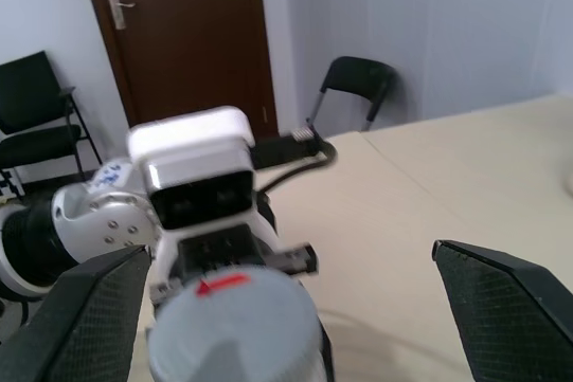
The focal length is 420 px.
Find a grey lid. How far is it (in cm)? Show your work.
Pixel: (231, 348)
Edges: (150, 362), (318, 320)
Apparent size = sqrt((318 - 150)**2 + (362 - 320)**2) = 173 px
Real size ~ 4.8 cm
Distance = focal length * real size / apparent size = 420 * 4.8 / 173 = 11.7 cm
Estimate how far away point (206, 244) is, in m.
0.193
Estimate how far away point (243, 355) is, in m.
0.110
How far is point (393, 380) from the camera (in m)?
0.303
